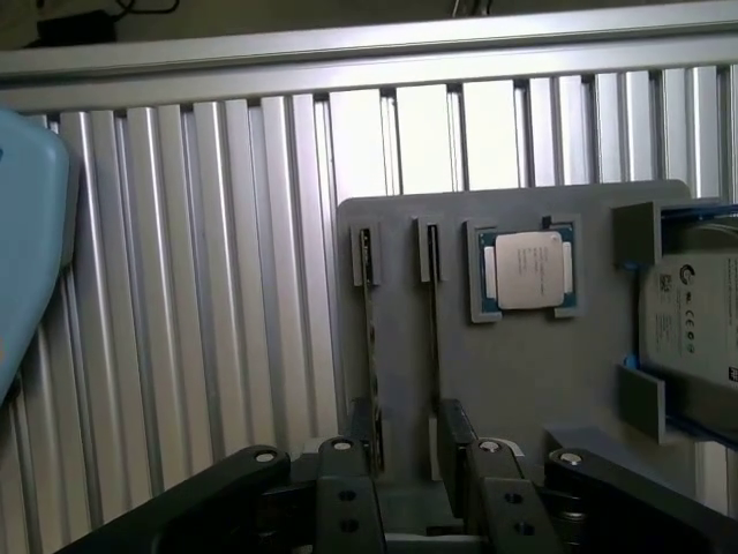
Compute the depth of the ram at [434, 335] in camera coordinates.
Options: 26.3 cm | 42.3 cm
26.3 cm
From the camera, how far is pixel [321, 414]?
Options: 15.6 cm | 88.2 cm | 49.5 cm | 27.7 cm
27.7 cm
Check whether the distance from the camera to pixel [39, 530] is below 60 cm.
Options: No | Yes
Yes
